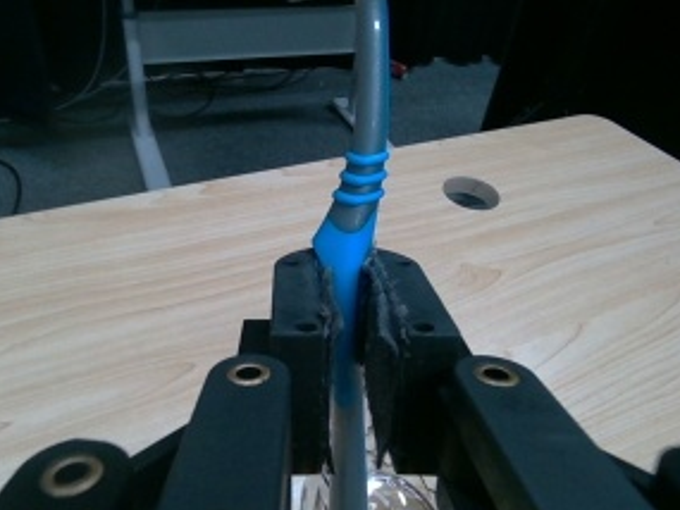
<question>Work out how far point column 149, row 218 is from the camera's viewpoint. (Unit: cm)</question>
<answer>The depth is 37.9 centimetres.</answer>
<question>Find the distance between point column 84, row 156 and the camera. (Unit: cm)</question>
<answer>155.2 centimetres from the camera.</answer>
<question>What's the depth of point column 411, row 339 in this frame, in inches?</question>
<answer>Estimated at 3.1 inches.</answer>
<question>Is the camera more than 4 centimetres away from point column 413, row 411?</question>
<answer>Yes</answer>
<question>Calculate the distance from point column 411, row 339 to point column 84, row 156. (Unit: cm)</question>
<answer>Estimated: 171.1 centimetres.</answer>
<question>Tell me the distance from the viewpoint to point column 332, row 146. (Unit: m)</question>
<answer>Maybe 1.787 metres.</answer>
